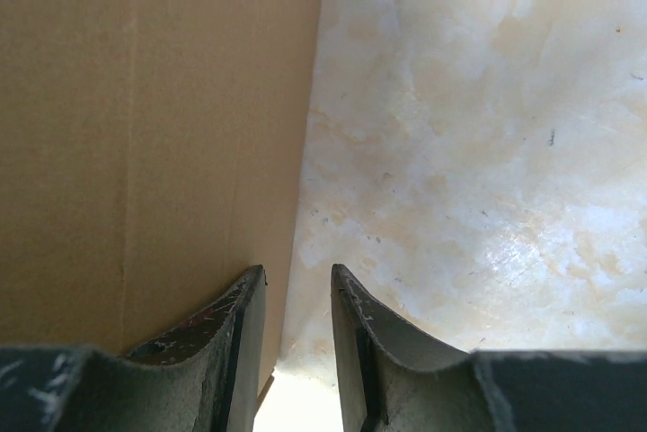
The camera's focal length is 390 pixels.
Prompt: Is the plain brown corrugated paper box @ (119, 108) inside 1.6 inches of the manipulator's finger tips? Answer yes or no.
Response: no

